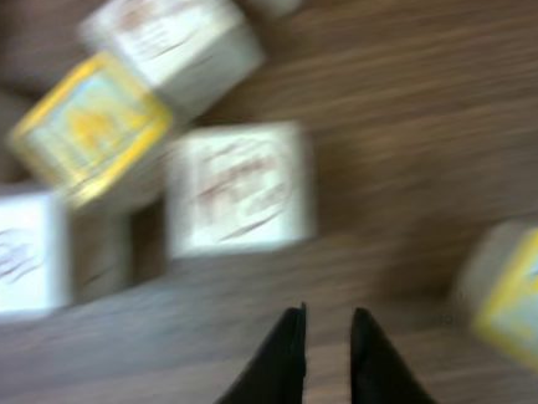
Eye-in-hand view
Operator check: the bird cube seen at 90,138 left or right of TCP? Left.
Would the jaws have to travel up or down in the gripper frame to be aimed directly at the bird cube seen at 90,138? Up.
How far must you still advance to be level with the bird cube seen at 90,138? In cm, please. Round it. 3 centimetres.
